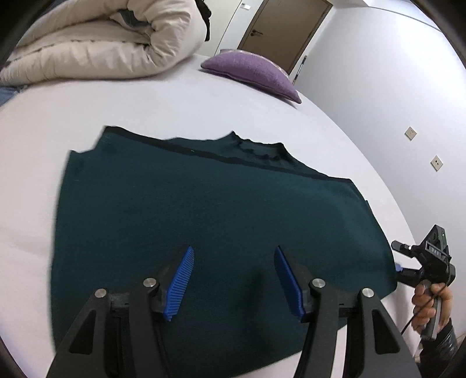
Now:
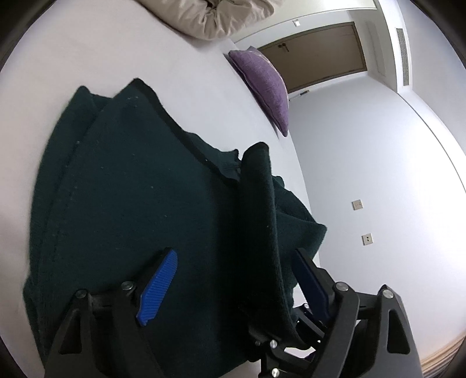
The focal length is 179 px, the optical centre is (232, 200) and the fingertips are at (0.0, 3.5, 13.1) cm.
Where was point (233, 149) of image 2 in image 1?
[230, 132]
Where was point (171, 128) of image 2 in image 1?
[149, 143]
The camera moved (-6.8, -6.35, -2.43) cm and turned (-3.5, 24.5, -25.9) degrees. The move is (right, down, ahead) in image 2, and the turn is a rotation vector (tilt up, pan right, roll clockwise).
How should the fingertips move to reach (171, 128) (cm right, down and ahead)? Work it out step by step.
Same point in image 1: (149, 143)
Lens distortion: significant, but it mostly cancels in the depth
Without the rotation = (149, 143) rotated by (3.5, -24.5, 25.9) degrees = (79, 46)
Disparity in x = 79 - 171 = -92 px
Pixels from centre = 79 - 232 = -153 px
Depth = (focal length * move right - pixels from centre * move ahead) / disparity = (179 * (-6.8) - (-153) * (-2.43)) / (-92) = (-1217.2 - 371.79) / (-92) = -1588.99 / (-92) = 17.3 cm
Right of the camera ≈ -6.5 cm
Down from the camera ≈ -7.7 cm
Offset = (right, down, depth) - fingertips = (-6.5, -7.7, 17.3) - (0.0, 3.5, 13.1) = (-6.5, -11.2, 4.2) cm
Between the fingers? no
